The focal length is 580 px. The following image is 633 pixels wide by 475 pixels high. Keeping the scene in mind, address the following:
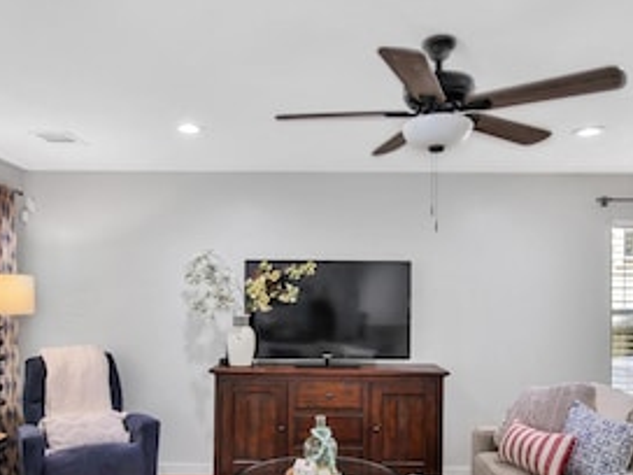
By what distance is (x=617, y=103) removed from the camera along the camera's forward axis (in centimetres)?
319

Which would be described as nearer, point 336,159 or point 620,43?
point 620,43

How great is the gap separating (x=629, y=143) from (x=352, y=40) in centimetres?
246

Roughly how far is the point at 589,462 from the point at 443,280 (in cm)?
209

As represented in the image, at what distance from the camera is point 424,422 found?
416 centimetres

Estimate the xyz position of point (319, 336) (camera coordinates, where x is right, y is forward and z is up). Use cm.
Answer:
(4, 457, -82)

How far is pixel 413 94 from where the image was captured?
2210 millimetres

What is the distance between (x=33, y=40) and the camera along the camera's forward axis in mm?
2508

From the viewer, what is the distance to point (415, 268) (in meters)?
4.80

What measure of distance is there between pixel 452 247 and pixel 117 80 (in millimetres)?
2954

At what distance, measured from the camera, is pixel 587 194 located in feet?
15.8

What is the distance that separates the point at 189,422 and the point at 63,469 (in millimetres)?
1286

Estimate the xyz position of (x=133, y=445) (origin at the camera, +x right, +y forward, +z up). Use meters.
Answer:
(-1.23, 3.80, -1.43)

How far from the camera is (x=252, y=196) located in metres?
4.89

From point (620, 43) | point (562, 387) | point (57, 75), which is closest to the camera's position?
point (620, 43)

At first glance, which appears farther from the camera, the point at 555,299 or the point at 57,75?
the point at 555,299

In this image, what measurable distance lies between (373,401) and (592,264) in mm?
2205

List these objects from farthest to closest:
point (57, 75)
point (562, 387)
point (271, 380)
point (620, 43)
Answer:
point (271, 380), point (562, 387), point (57, 75), point (620, 43)

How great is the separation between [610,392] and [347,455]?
1.84 meters

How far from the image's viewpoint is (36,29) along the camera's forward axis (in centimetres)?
240

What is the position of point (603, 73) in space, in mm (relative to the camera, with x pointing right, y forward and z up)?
(951, 1953, 525)

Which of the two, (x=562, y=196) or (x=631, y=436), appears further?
(x=562, y=196)

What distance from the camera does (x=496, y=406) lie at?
464 cm
